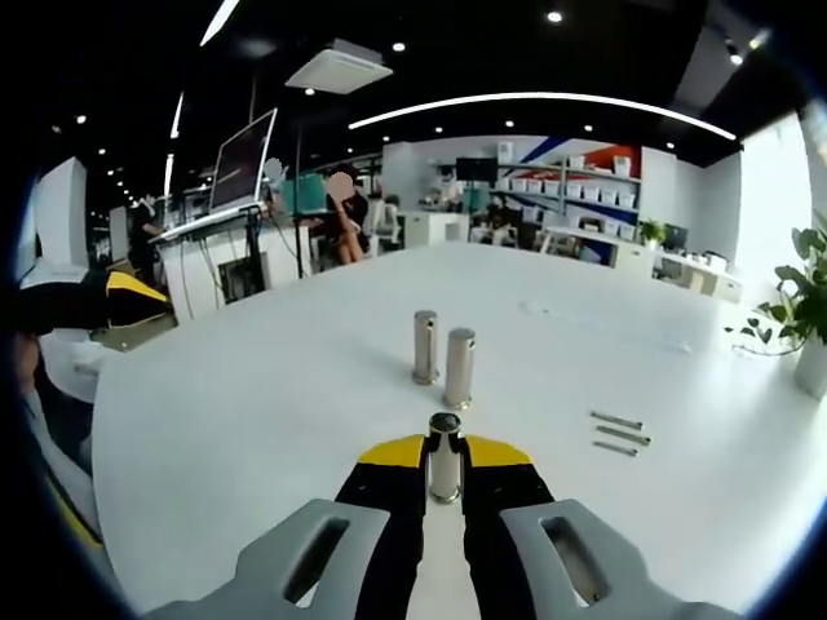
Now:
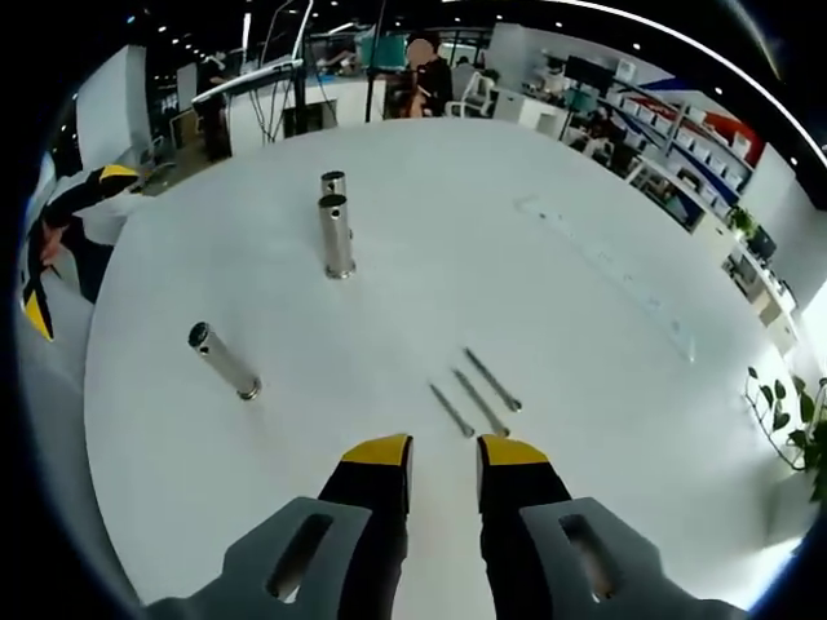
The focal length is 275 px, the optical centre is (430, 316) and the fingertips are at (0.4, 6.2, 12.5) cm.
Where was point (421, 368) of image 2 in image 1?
[582, 436]
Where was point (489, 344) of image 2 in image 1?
[599, 403]
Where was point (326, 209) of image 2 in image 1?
[459, 341]
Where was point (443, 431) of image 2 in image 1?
[619, 466]
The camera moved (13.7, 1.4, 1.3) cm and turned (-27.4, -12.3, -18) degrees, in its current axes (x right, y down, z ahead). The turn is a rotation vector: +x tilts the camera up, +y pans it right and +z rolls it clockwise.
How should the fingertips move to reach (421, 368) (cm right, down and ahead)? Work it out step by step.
In image 1: (582, 436)
Lens distortion: too large to triangulate
Depth by eye ≈ 16.4 cm
Right of the camera = (x - centre x) · depth / focal length = (421 - 430) · 16.4 / 275 = -0.5 cm
Down from the camera = (y - centre y) · depth / focal length = (368 - 316) · 16.4 / 275 = 3.1 cm
From the fingertips = (right, down, depth) - fingertips = (-0.5, 3.1, 16.4) - (0.4, 6.2, 12.5) = (-0.9, -3.1, 3.9) cm
Between the fingers? no
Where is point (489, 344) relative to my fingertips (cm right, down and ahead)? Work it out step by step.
In image 1: (599, 403)
Lens distortion: too large to triangulate
Depth by eye ≈ 18.1 cm
Right of the camera = (x - centre x) · depth / focal length = (489 - 430) · 18.1 / 275 = 3.9 cm
Down from the camera = (y - centre y) · depth / focal length = (344 - 316) · 18.1 / 275 = 1.8 cm
From the fingertips = (right, down, depth) - fingertips = (3.9, 1.8, 18.1) - (0.4, 6.2, 12.5) = (3.5, -4.4, 5.6) cm
Between the fingers? no
